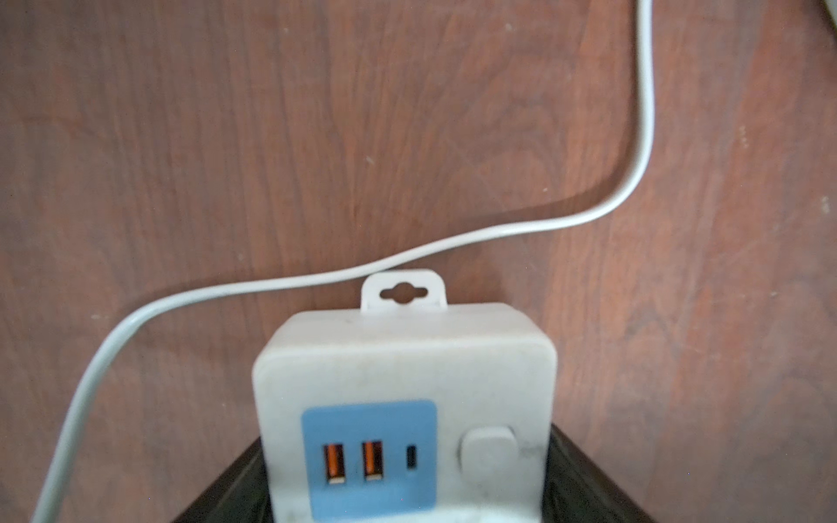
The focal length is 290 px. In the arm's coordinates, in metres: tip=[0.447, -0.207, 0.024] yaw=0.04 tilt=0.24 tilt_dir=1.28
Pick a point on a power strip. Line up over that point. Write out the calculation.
Power strip: at (405, 396)
Where the gripper would land: (414, 430)
Gap right in the image ≈ -0.004 m
Gap up in the image ≈ 0.028 m
Image right, in the arm's axes = (cos(yaw), sin(yaw)) = (cos(0.04), sin(0.04)) = (0.999, 0.040)
Image up, in the arm's axes = (-sin(yaw), cos(yaw)) = (-0.040, 0.999)
Move = gap right × image right + gap up × image up = -0.004 × (0.999, 0.040) + 0.028 × (-0.040, 0.999) = (-0.005, 0.028) m
Goal = tip + move = (0.447, -0.207) + (-0.005, 0.028) = (0.442, -0.179) m
Length of the move = √((-0.005)² + 0.028²) = 0.028 m
Lined up to begin with (within 0.02 m)? 0.028 ≥ 0.02, so no
